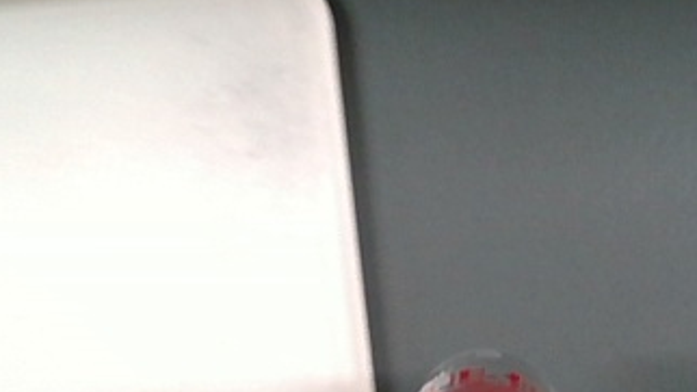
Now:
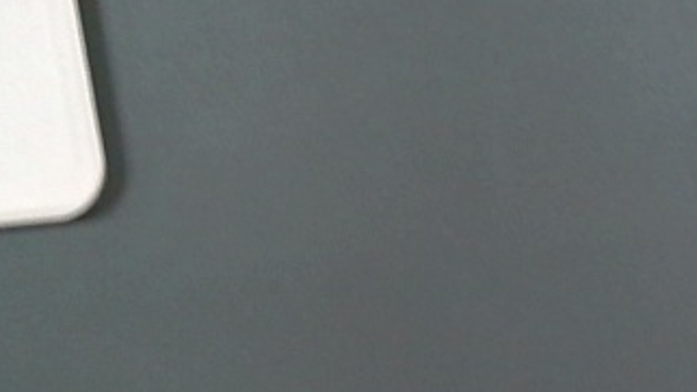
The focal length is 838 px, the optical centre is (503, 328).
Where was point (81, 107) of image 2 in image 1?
[366, 364]
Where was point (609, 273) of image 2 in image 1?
out of view
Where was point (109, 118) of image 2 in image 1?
[398, 377]
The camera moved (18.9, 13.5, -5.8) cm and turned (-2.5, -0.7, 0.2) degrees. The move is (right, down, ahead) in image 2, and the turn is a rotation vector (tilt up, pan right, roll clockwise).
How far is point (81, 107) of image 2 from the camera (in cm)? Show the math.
Same point in image 1: (366, 364)
Lens distortion: small
Without the rotation = (366, 364) rotated by (2.5, 0.7, -0.2) degrees = (377, 328)
Disparity in x = 377 − 81 = 296 px
Pixels from centre = 377 − 503 = -126 px
Depth = (focal length × move right − pixels from centre × move ahead) ÷ disparity = (838 × 18.9 − (-126) × (-5.8)) ÷ 296 = (15838.2 − 730.8) ÷ 296 = 15107.4 ÷ 296 = 51.0 cm
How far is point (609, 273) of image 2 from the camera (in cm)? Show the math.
Same point in image 1: out of view, so can't triangulate
Depth by eye ≈ 51.2 cm
